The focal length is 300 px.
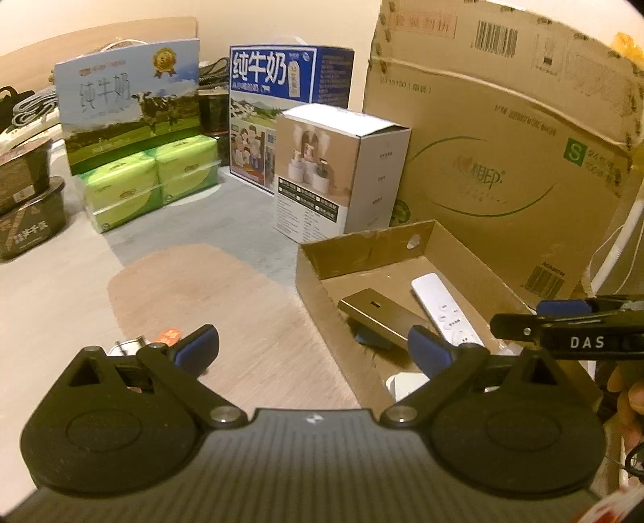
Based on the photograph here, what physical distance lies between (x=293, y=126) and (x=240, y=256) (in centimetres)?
18.8

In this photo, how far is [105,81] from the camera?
0.335 m

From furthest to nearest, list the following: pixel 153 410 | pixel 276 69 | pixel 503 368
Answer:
1. pixel 276 69
2. pixel 503 368
3. pixel 153 410

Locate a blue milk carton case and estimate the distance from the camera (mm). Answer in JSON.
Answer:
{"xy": [290, 99], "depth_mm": 429}

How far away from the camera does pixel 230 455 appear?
1.83 inches

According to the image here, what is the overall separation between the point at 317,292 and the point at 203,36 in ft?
5.945

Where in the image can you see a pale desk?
(51, 290)

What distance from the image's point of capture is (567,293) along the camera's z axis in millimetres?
316

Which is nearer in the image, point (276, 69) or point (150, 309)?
point (150, 309)

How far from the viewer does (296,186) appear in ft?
1.290

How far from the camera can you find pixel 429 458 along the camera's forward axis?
45mm

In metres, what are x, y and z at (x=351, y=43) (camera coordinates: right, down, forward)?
(0.141, -0.787, 0.912)

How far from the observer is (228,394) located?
248mm

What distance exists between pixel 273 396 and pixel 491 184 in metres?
0.362

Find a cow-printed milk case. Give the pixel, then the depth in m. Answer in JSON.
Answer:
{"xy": [129, 108], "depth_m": 0.397}

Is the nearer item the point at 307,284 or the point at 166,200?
the point at 307,284

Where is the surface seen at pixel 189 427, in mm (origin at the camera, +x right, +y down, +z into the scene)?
(-27, 37, 52)

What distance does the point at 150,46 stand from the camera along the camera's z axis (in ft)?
1.182

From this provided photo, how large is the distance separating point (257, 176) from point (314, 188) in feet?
0.755

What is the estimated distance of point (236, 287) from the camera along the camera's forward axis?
0.358 m
